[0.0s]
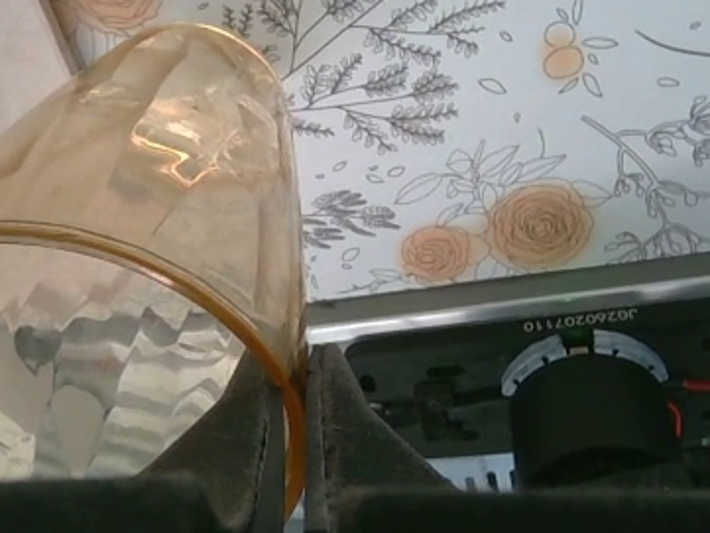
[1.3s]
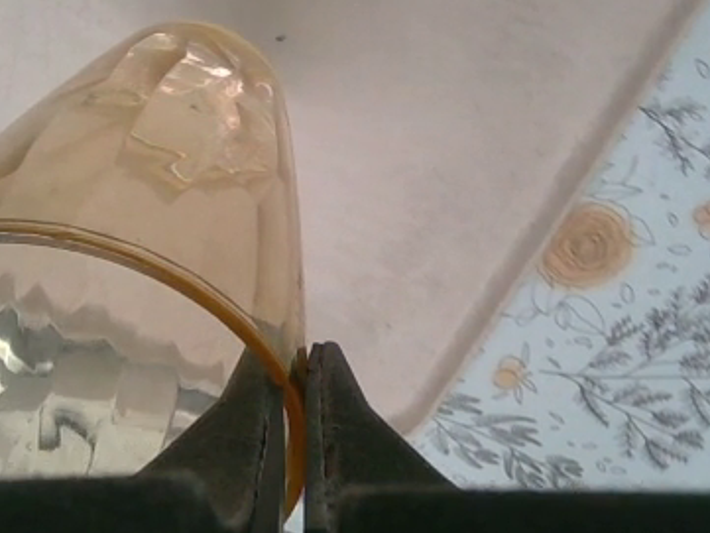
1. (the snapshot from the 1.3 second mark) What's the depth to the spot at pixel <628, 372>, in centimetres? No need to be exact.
36 centimeters.
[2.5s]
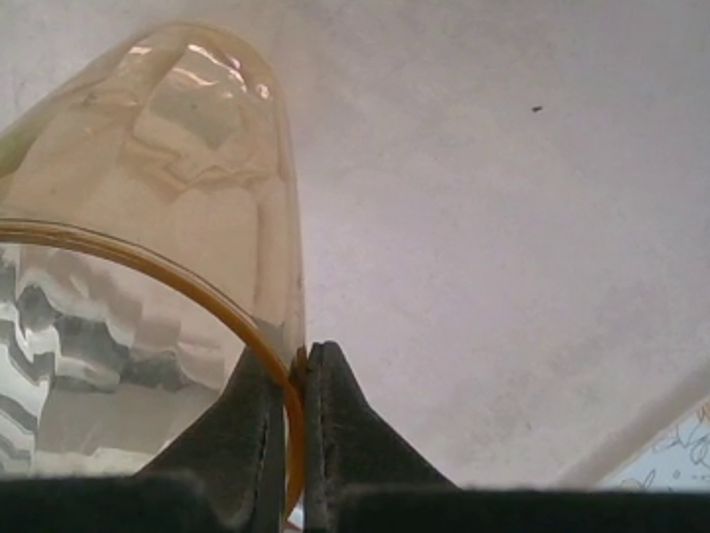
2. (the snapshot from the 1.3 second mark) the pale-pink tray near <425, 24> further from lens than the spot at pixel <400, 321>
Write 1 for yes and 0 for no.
0
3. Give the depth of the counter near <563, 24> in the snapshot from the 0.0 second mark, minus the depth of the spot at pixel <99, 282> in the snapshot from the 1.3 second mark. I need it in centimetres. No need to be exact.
8 centimeters.
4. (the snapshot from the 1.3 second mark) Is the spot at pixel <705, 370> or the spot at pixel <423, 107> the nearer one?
The spot at pixel <423, 107>.
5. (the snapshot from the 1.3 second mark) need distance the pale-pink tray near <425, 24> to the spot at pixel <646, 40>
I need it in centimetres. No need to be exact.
8 centimeters.
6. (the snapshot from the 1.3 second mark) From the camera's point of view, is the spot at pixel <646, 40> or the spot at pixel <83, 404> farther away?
The spot at pixel <646, 40>.
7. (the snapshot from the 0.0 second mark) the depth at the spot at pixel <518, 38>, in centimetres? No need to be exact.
26 centimeters.
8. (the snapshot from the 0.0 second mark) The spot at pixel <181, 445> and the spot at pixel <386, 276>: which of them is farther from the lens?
The spot at pixel <386, 276>.
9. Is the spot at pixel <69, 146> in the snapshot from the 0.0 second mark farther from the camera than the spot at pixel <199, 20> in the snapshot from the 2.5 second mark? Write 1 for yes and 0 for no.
0
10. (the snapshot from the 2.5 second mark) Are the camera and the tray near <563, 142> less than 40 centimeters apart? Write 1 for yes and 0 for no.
1
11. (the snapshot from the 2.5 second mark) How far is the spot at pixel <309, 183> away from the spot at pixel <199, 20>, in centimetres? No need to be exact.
7 centimeters.
